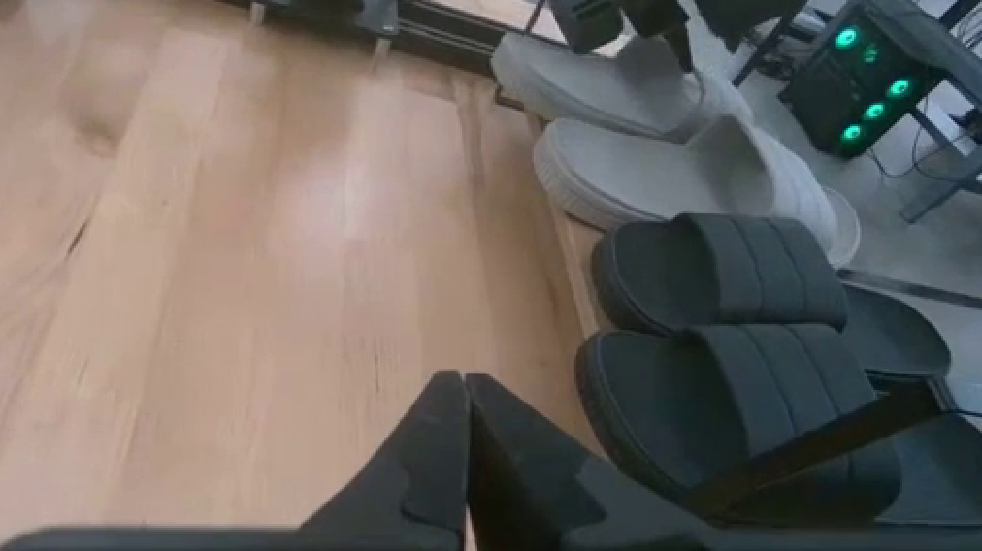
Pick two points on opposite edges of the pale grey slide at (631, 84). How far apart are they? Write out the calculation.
Real size ≈ 19.7 cm
Endpoints: (491, 59), (747, 105)
Size in pixels = √((747 - 491)² + (105 - 59)²) = 260 px
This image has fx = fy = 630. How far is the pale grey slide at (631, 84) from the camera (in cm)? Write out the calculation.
Distance = focal length × real size / size in pixels = 630 × 19.7 / 260 = 47.7 cm
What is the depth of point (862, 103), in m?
2.790
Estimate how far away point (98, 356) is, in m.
0.293
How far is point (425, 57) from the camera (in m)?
0.555
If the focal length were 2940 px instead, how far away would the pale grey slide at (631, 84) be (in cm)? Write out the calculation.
Distance = focal length × real size / size in pixels = 2940 × 19.7 / 260 = 222.8 cm
